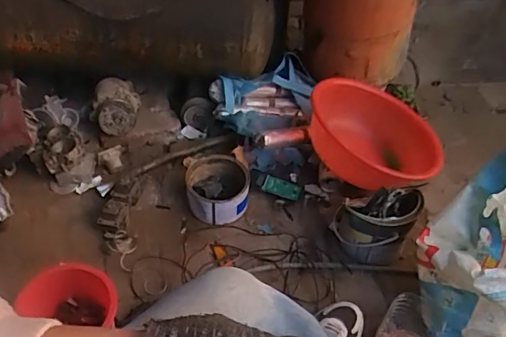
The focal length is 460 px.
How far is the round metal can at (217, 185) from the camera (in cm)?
113.3
